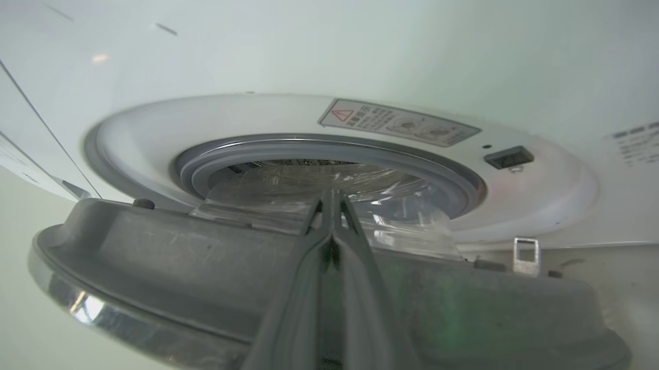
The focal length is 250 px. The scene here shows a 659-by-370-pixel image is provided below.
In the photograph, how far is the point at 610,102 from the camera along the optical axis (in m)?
0.092

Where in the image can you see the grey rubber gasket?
(329, 149)
